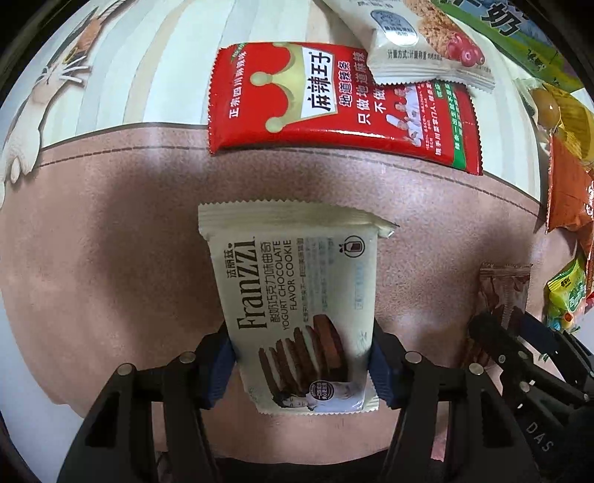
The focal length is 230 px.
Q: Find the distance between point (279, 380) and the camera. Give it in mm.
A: about 85 millimeters
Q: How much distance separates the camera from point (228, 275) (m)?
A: about 0.078 meters
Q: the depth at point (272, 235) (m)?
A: about 0.073 meters
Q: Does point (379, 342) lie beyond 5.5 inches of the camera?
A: no
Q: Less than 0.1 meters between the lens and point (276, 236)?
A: yes
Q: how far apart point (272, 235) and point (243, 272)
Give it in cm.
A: about 1.7 centimeters
